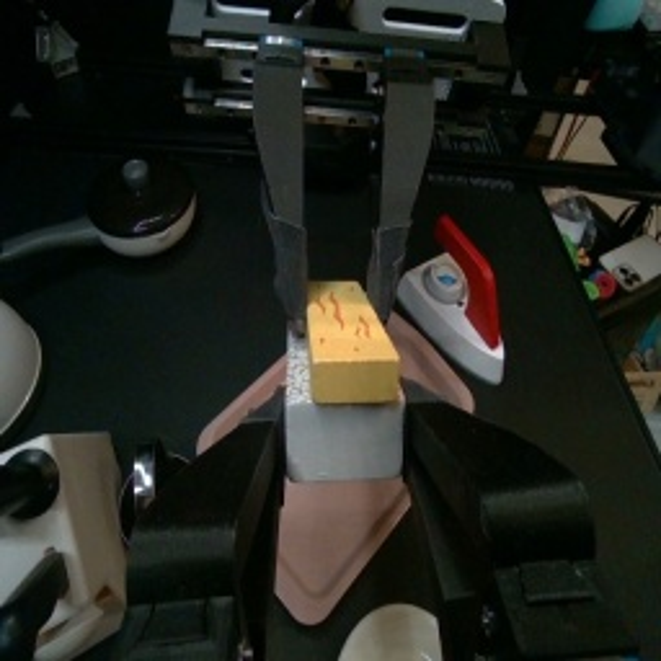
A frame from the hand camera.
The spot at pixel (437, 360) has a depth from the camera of 40.4 cm.
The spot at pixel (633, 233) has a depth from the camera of 78.5 cm.
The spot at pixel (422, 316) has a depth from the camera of 43.1 cm.
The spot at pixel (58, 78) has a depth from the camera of 65.3 cm.
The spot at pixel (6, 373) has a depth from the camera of 33.0 cm.
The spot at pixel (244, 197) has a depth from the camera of 52.6 cm.
